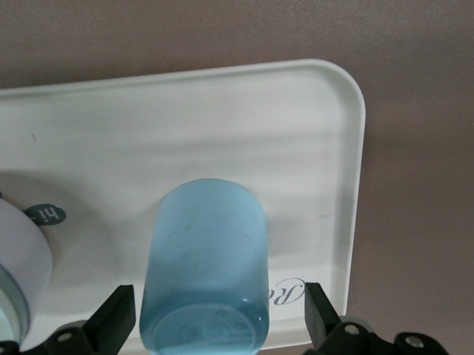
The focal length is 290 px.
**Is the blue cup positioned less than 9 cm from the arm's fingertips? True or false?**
True.

